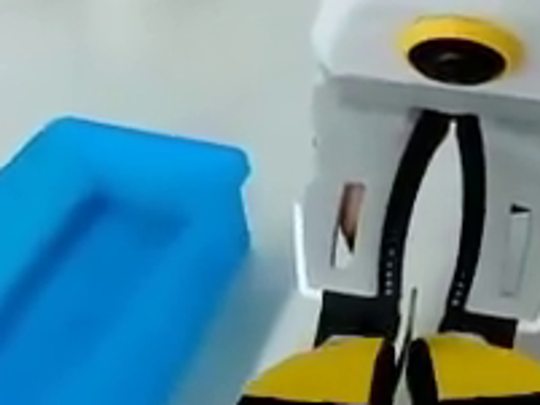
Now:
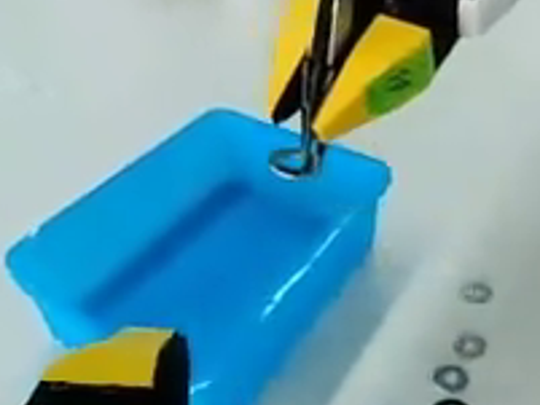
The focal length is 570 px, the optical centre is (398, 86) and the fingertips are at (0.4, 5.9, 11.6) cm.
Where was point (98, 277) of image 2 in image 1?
out of view
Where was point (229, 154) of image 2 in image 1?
[83, 165]
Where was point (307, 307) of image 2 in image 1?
[190, 317]
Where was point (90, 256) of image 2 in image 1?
out of view
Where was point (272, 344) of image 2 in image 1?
[160, 364]
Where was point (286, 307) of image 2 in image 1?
[165, 321]
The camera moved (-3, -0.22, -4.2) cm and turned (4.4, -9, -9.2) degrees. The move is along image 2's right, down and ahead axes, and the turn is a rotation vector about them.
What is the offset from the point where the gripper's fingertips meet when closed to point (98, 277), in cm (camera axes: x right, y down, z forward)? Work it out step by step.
Match in image 1: out of view, so can't triangulate
Depth ≈ 25.4 cm
Right of the camera ≈ -15.6 cm
Down from the camera ≈ 9.9 cm
From the fingertips = (right, down, depth) - fingertips = (-15.6, 9.9, 25.4) - (0.4, 5.9, 11.6) = (-16.0, 4.0, 13.8) cm
Would closing now pinch that exact spot? no
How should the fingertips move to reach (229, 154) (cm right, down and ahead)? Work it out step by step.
Match in image 1: (83, 165)
Lens distortion: too large to triangulate
Depth ≈ 33.6 cm
Right of the camera ≈ -10.3 cm
Down from the camera ≈ 4.2 cm
From the fingertips = (right, down, depth) - fingertips = (-10.3, 4.2, 33.6) - (0.4, 5.9, 11.6) = (-10.7, -1.7, 22.0) cm
Would closing now pinch that exact spot? no
